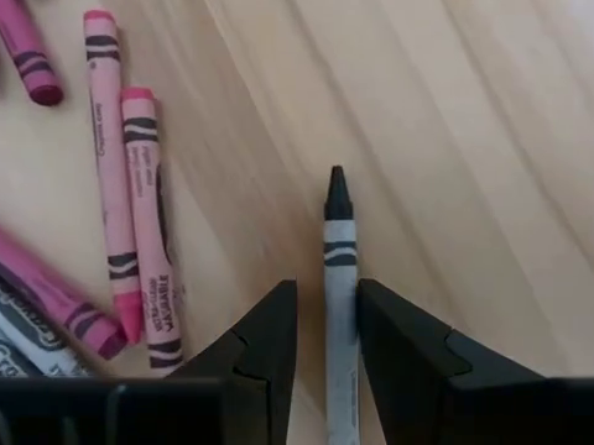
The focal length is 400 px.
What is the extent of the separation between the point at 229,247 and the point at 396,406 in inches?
2.31

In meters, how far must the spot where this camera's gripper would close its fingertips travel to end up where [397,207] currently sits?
0.030

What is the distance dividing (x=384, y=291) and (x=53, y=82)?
107 mm

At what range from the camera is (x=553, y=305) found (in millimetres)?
108

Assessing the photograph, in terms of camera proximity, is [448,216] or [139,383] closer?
[139,383]

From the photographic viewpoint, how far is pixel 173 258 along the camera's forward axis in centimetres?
11.3

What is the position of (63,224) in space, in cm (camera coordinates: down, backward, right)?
(0.1, -11.5, -6.7)

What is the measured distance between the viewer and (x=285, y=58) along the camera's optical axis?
0.115 meters

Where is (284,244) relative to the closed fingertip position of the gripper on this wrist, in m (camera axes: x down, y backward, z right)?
(-0.013, -0.003, -0.013)

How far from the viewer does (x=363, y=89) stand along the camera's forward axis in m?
0.114

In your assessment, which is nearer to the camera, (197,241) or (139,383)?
(139,383)

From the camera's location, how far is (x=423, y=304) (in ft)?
0.358

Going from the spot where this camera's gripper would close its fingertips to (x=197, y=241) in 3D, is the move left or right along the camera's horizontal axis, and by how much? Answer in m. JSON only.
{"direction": "left", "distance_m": 0.037}

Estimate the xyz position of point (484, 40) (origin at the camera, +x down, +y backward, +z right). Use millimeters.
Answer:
(-51, -113, 53)

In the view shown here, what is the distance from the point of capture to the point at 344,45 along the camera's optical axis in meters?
0.115

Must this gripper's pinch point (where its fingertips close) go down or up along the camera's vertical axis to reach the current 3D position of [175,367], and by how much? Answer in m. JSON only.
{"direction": "down", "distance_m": 0.020}

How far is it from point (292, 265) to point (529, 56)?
88 millimetres

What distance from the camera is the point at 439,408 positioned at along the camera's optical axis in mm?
61

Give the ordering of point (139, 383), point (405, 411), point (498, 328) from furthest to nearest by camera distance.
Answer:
point (498, 328) > point (405, 411) > point (139, 383)

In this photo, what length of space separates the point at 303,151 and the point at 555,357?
8.8cm

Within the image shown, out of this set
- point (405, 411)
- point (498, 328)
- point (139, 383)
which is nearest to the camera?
point (139, 383)

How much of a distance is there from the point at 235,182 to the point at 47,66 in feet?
0.207

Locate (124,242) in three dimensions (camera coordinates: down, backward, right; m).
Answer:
(0.005, -0.107, -0.046)

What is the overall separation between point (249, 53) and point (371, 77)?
0.117ft

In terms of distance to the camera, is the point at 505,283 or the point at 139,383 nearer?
the point at 139,383

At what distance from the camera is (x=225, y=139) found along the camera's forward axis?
4.50 inches

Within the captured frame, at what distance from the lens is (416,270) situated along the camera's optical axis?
4.32 inches
